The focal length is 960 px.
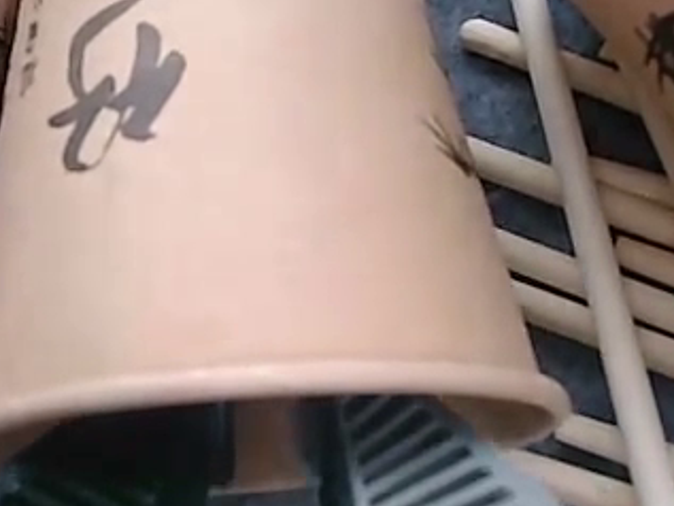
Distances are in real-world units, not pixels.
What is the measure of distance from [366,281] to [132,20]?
0.04m

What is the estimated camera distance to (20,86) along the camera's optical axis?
112mm

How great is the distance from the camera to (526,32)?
15.5cm

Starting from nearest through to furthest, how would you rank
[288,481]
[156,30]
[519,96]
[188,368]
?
1. [188,368]
2. [156,30]
3. [288,481]
4. [519,96]

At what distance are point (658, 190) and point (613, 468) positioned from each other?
0.139 feet

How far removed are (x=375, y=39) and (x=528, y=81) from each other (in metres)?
0.06

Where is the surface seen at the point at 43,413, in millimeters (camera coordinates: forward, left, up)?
(86, 26, -14)

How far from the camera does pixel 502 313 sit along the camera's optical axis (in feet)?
0.34

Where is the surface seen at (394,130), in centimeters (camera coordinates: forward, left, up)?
(10.4, -0.6, 1.3)

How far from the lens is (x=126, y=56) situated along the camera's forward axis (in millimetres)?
102

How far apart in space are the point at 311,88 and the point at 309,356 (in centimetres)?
3.2

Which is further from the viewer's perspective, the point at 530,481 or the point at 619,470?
the point at 619,470

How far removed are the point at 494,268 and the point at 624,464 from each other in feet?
0.17

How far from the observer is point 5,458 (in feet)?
0.33

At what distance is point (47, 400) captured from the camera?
8.5cm

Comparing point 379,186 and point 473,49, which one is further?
point 473,49

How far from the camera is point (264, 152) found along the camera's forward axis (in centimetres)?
9.6

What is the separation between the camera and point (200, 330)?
0.277ft

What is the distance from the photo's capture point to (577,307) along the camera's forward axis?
14.6cm

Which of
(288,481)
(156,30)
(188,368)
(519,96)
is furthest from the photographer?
(519,96)

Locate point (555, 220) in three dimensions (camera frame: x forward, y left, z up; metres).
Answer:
(0.155, -0.035, 0.005)

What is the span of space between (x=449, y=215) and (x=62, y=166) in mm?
41

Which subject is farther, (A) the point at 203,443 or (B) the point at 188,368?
(A) the point at 203,443
